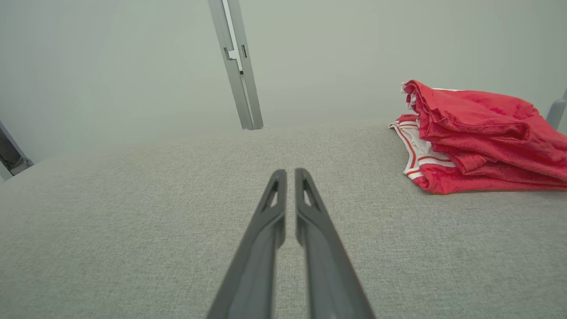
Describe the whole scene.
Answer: A gripper with two grey fingers points out over a grey speckled surface. A folded red cloth with white trim sits on the right, and the rest of the surface is mostly bare. Behind it is a plain pale wall with a metal bar near the top.
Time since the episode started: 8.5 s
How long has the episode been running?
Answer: It has been running for 8.5 seconds.
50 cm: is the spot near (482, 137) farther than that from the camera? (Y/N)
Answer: N.
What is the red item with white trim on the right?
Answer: A folded piece of fabric.
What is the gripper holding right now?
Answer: Nothing, it's empty.
